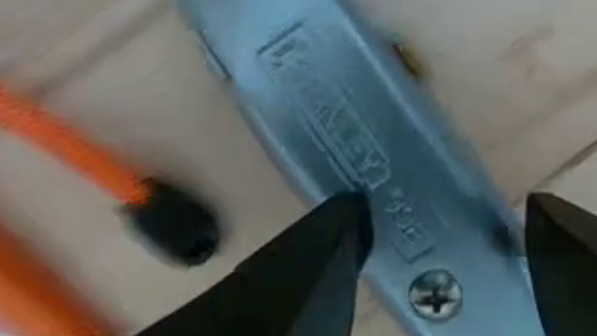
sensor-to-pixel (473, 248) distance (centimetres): 10
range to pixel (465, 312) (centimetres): 10
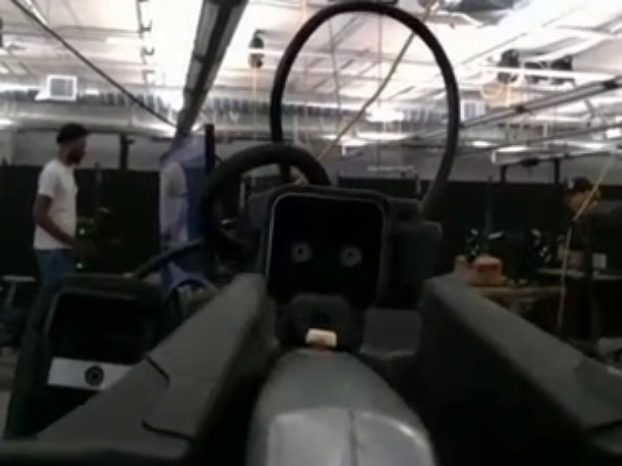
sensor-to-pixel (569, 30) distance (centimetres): 455
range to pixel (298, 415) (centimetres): 7
